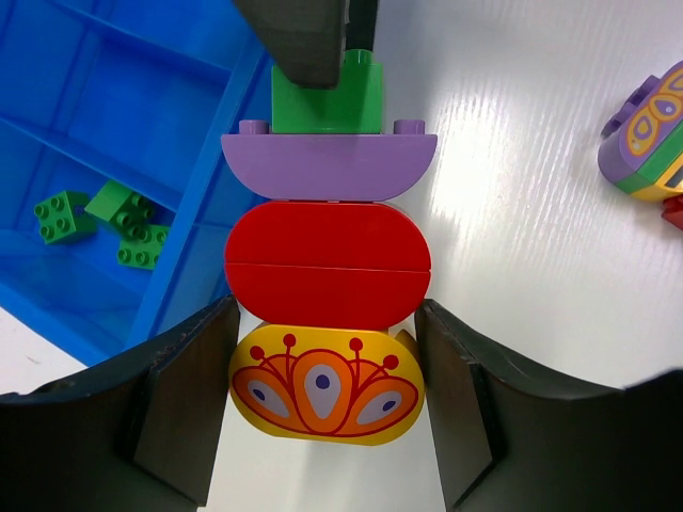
What's the camera's distance to pixel (x=321, y=428)?
=> approximately 13.1 cm
How long would a straight line from pixel (x=439, y=72) to pixel (x=321, y=428) be?
=> approximately 21.5 cm
How far would I have to move to get from the blue tray at (x=64, y=128) to pixel (x=27, y=234) in a straight line?
=> approximately 8.6 cm
how far pixel (x=63, y=74) from pixel (x=474, y=302)
=> approximately 32.7 cm
What depth does the camera see the blue tray at (x=64, y=128) at?
=> approximately 31.8 cm
